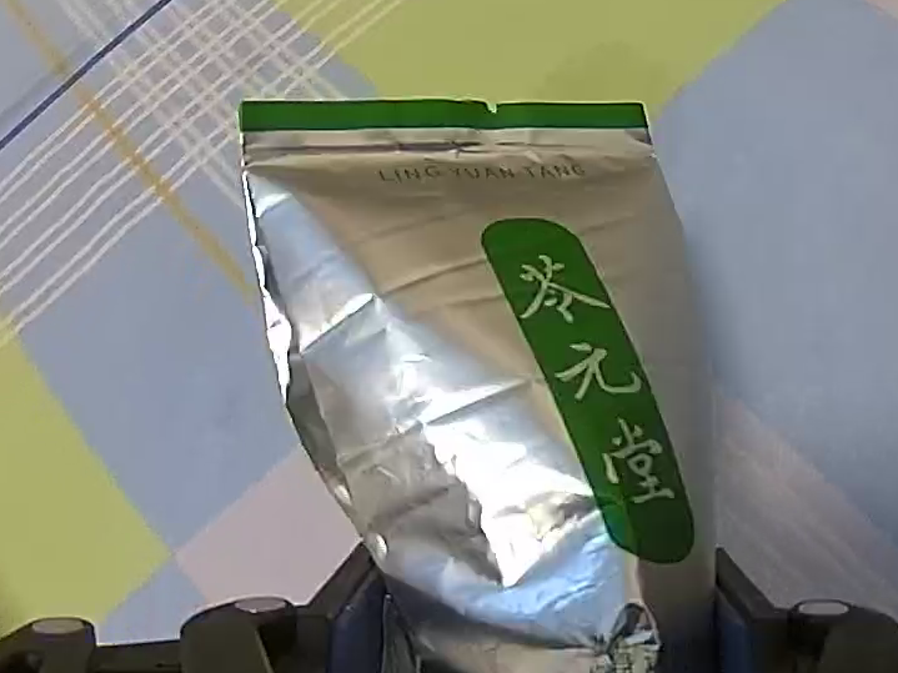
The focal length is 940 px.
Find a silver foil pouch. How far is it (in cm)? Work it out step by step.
Position in the image: (471, 274)
Endpoints: (327, 484), (709, 423)
Apparent size = sqrt((709 - 327)**2 + (484 - 423)**2) = 387 px
True size ~ 5.4 cm
Distance = focal length * true size / apparent size = 940 * 5.4 / 387 = 13.1 cm
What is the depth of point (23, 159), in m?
0.282
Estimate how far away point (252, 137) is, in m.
0.133
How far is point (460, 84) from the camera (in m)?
0.284
